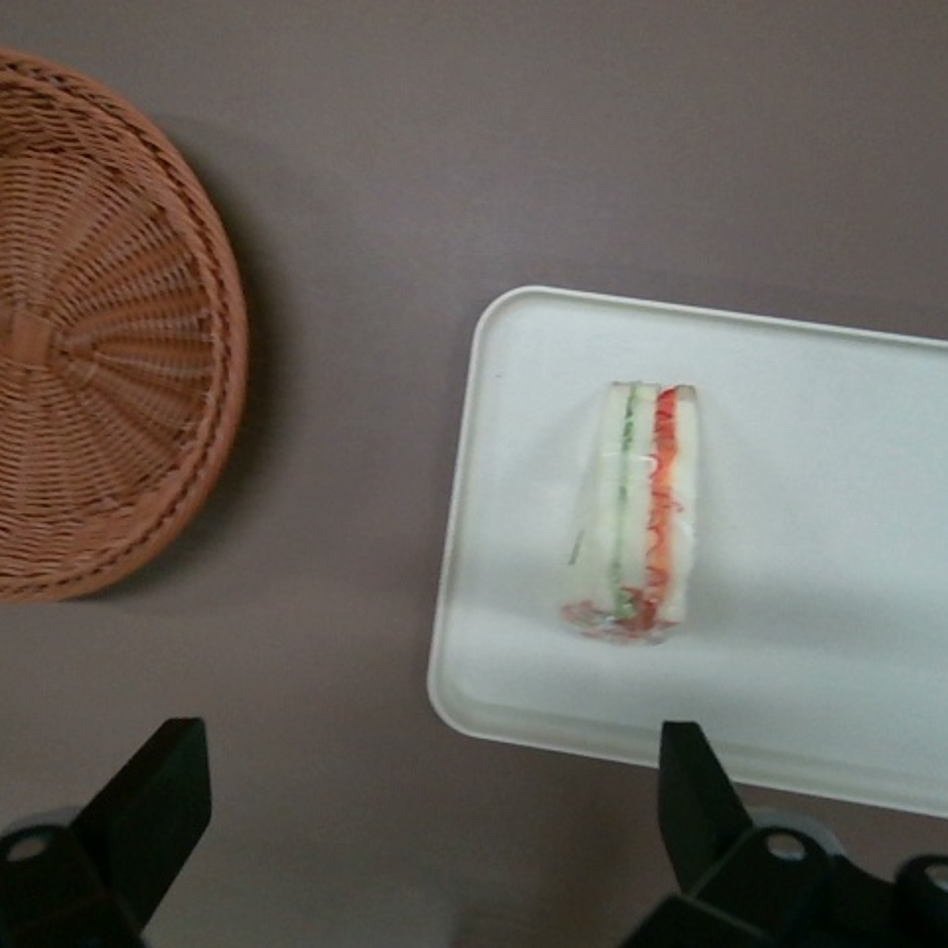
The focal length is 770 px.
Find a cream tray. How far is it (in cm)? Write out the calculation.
Location: (885, 595)
Edges: (758, 785), (820, 327)
Size in the image = √((820 − 758)² + (785 − 327)²) = 462 px
Physical size ≈ 26.6 cm
Distance = focal length × physical size ÷ size in the image = 770 × 26.6 ÷ 462 = 44.3 cm
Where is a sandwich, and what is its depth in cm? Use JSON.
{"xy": [640, 510], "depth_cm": 37.2}
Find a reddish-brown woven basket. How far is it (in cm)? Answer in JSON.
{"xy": [30, 328], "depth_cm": 44.6}
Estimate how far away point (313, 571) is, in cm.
46.6
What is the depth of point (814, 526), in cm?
43.4
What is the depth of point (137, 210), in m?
0.434
